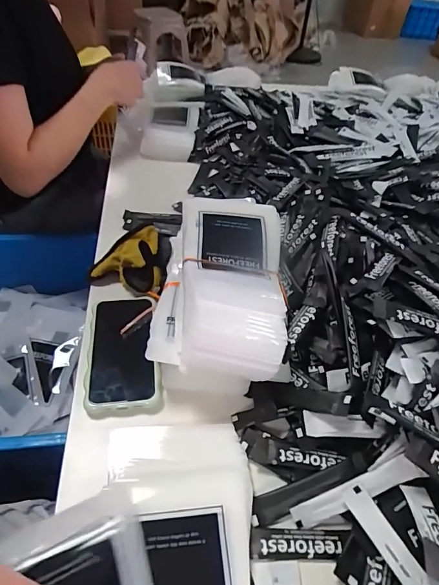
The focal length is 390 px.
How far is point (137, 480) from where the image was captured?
35.1 cm

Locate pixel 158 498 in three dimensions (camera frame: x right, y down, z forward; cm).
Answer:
(-5.3, 18.1, 34.1)

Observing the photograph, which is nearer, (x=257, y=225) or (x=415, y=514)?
(x=415, y=514)

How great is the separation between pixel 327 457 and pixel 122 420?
209 mm

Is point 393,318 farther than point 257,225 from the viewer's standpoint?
No

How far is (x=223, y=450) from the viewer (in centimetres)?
38.0

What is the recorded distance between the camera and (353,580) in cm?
31.8

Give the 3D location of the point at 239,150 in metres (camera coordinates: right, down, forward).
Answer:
(0.040, -0.286, 0.784)

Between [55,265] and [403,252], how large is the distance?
632 millimetres

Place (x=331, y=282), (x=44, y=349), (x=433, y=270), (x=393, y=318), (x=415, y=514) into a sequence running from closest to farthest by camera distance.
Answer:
(x=415, y=514)
(x=393, y=318)
(x=331, y=282)
(x=433, y=270)
(x=44, y=349)

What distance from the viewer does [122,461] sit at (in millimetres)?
364

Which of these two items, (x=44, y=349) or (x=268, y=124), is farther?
(x=268, y=124)

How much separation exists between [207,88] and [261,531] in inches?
36.09

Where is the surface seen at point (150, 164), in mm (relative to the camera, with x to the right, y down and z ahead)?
(-137, -254, 772)

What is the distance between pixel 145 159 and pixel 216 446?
1.932 ft

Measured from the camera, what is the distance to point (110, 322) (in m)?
0.469

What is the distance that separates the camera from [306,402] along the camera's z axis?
387 mm

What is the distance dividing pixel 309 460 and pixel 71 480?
22.0cm

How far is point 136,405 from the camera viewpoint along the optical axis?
0.405 meters

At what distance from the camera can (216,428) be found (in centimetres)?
40.0

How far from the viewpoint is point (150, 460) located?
14.51 inches

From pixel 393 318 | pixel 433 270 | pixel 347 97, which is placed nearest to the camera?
pixel 393 318

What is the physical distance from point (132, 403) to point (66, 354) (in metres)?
0.325
